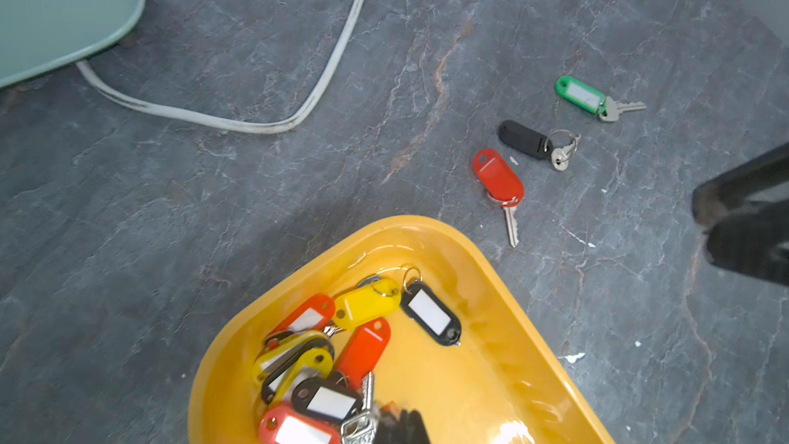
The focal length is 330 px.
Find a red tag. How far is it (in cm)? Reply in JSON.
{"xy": [368, 343], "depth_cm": 21.5}
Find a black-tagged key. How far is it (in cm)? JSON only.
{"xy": [422, 305], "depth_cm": 22.5}
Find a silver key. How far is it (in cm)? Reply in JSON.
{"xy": [613, 109], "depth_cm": 29.6}
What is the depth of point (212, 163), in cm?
23.5
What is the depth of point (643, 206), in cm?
28.0
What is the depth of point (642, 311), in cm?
25.8
